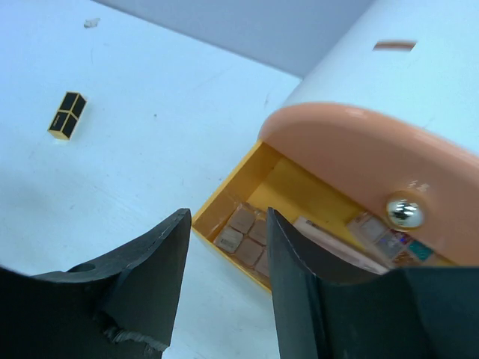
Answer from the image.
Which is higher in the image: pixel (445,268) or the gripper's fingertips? the gripper's fingertips
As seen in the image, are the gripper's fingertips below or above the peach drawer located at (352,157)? below
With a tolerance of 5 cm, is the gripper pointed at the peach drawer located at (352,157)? nope
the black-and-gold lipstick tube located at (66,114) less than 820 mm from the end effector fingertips yep
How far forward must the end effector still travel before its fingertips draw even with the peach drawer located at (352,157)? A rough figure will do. 6 cm
